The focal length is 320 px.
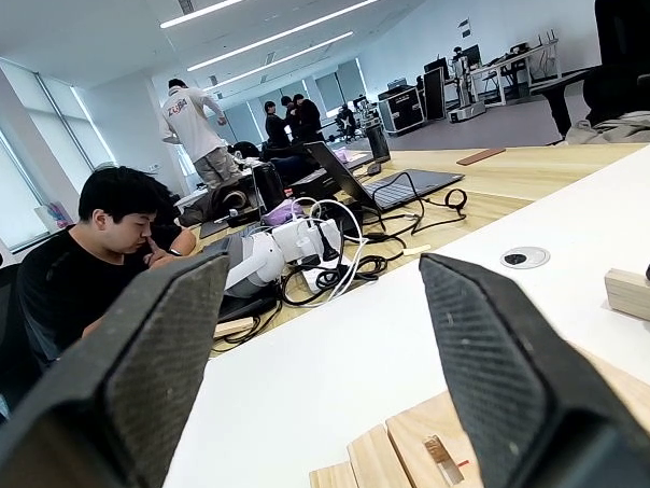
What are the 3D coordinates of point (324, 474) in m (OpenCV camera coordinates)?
(0.000, 0.181, 0.253)

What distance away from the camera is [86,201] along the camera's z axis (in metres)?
0.898

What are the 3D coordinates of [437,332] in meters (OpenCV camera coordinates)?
(0.031, 0.024, 0.089)

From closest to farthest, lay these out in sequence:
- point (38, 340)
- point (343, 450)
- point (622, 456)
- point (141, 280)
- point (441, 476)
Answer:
point (622, 456), point (141, 280), point (441, 476), point (343, 450), point (38, 340)

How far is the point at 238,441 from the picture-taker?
0.344m

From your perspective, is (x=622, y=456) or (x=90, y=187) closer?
(x=622, y=456)

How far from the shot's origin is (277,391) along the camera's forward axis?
392 mm

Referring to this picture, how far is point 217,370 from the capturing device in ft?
1.567

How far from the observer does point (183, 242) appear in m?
1.277

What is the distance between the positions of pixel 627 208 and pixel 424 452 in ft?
1.570

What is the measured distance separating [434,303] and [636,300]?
33.7 cm

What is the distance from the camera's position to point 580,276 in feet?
1.257

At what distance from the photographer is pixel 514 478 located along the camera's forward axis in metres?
0.055

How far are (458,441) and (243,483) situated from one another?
19.9 centimetres

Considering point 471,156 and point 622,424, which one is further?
point 471,156

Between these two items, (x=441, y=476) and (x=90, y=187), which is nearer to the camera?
(x=441, y=476)

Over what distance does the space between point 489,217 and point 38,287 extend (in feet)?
3.542

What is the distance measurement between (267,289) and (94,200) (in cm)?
62.0

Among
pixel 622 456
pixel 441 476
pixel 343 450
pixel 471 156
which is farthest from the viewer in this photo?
pixel 471 156

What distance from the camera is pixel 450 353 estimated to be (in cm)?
8.1

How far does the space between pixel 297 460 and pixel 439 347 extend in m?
0.279

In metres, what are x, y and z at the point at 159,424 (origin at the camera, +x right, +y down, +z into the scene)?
(-0.033, 0.036, 0.064)

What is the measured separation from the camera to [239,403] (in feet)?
1.304
